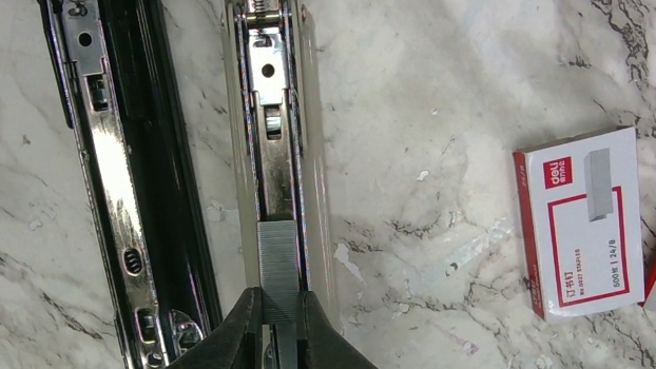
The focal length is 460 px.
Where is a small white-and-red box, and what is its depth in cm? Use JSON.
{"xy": [576, 173], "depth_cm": 16.4}
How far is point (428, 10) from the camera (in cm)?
16.0
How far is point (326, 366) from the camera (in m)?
0.084
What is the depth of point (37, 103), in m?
0.170
